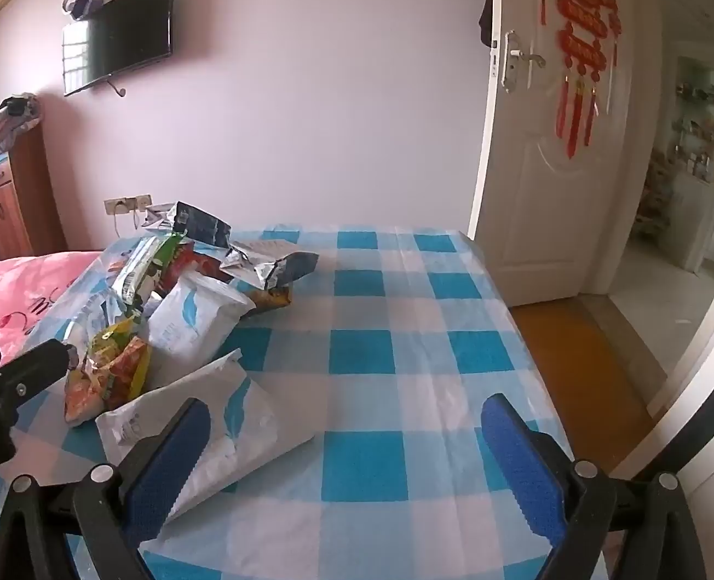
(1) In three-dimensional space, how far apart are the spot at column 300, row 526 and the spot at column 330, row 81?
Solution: 143.9 cm.
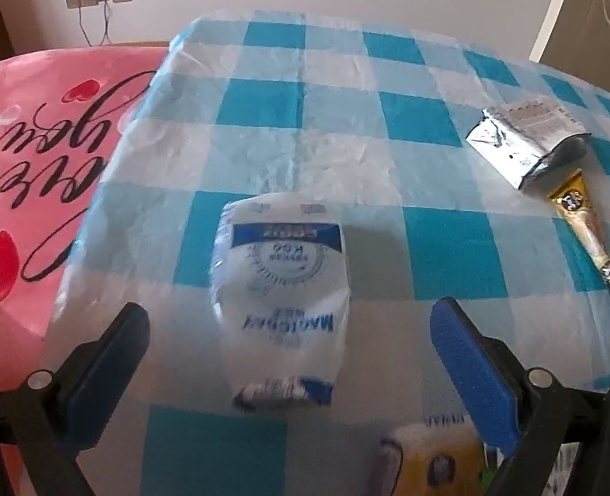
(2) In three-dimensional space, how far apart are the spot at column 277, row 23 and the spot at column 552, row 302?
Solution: 33.1 cm.
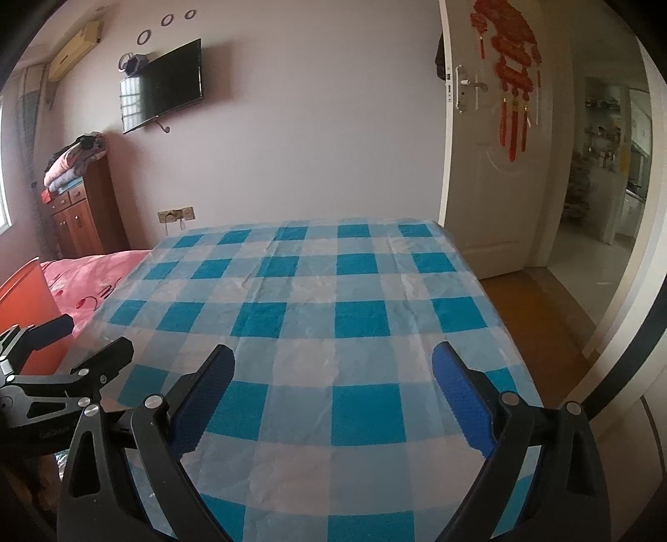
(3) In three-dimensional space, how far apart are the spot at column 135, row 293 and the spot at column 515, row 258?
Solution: 173.0 cm.
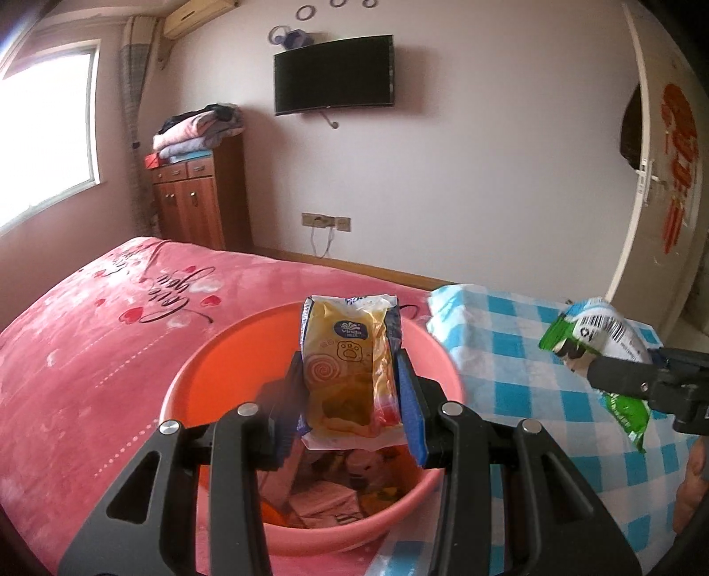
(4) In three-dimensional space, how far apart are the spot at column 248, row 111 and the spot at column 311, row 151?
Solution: 59.7 cm.
